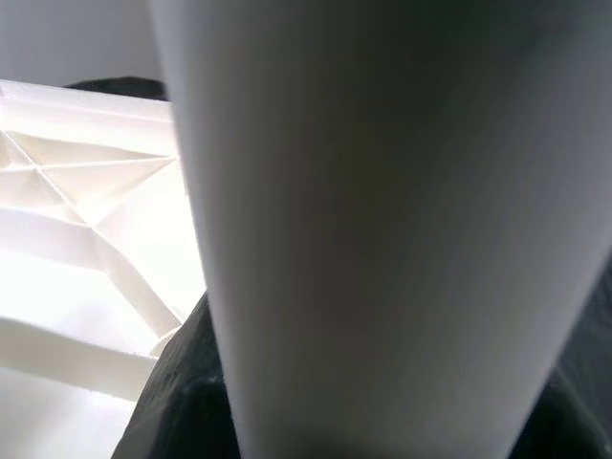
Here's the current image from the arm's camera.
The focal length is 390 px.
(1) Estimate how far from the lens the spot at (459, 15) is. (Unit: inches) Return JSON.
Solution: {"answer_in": 1.5}
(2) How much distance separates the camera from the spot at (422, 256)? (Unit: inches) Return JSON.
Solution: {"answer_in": 1.9}
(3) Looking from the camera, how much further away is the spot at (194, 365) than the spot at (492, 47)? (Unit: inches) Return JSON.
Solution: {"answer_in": 0.8}
